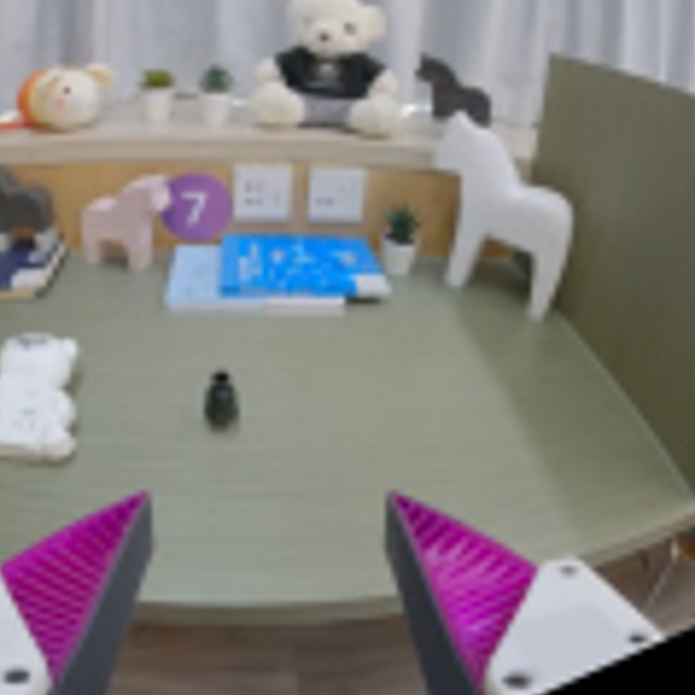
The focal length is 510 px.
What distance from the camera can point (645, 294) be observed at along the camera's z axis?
0.574 m

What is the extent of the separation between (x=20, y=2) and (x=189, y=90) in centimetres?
47.1

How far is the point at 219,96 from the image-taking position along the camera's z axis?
745mm

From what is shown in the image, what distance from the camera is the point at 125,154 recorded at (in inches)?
27.19

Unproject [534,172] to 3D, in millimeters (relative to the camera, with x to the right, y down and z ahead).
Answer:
(336, -293, 814)

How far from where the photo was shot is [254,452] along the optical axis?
482mm

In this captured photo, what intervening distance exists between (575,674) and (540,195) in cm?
71.6

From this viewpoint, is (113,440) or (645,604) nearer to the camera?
(113,440)

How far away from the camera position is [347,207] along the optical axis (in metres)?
0.809

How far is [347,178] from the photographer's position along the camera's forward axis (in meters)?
0.779

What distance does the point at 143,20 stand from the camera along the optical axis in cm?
94.2

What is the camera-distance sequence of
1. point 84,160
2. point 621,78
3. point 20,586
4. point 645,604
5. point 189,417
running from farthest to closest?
1. point 645,604
2. point 84,160
3. point 621,78
4. point 189,417
5. point 20,586

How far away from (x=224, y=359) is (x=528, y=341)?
42.0 cm

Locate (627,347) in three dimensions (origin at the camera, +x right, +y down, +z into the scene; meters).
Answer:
(0.382, 0.008, 0.614)

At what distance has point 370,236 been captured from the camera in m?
0.850

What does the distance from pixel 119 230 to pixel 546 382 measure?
638 mm

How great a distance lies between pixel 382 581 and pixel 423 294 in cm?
48.2

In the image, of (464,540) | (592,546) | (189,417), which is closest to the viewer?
(464,540)

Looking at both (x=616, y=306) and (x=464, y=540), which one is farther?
(x=616, y=306)

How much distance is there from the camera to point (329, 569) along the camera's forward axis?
15.37 inches

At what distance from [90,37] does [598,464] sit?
1.146m

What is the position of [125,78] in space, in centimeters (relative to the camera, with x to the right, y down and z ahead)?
(-49.5, -61.9, 97.9)

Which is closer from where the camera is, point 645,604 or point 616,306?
point 616,306
